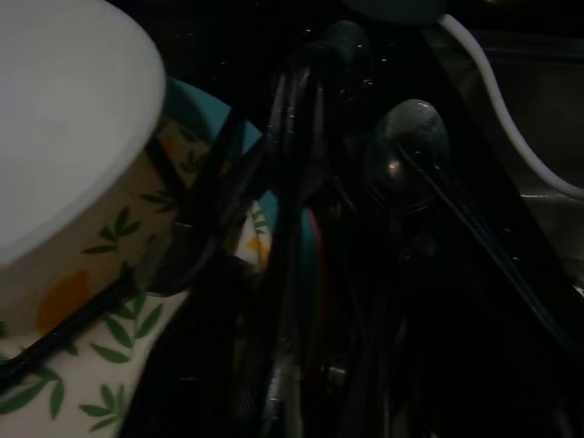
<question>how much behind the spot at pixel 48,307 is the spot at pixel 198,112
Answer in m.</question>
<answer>roughly 0.028 m</answer>
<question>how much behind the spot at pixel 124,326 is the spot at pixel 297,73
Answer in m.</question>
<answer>roughly 0.021 m</answer>
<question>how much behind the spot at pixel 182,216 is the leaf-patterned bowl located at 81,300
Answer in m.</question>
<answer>roughly 0.026 m</answer>
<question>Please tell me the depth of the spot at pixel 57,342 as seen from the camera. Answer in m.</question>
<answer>roughly 0.109 m</answer>
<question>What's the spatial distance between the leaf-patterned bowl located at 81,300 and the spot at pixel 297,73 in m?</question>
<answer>roughly 0.106 m</answer>
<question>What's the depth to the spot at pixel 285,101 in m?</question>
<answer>roughly 0.125 m</answer>
